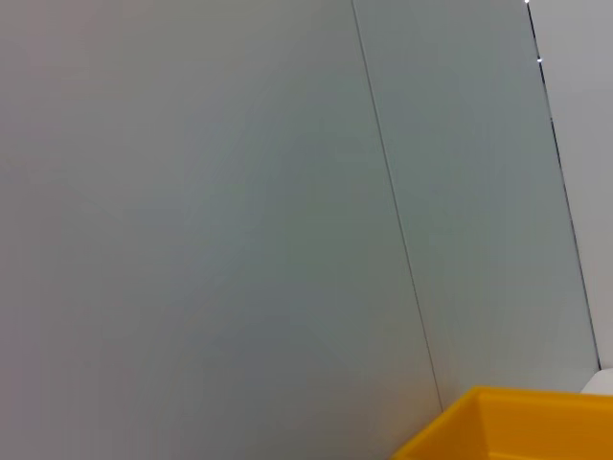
- Pick the nearer of the point at (564, 163) and the point at (370, 425). Reply in plain English.
- The point at (370, 425) is closer.
- Length of the straight line joining the point at (564, 163) and the point at (471, 80)? Reply in plain English.
- The distance is about 23.6 cm.
- Estimate how far from the lens the point at (316, 54) is. Reply in plain English.
- Depth: 45.2 cm.
- How far from the camera would you say the point at (20, 420) is? Reply in plain English.
- I'd say 27.2 cm.
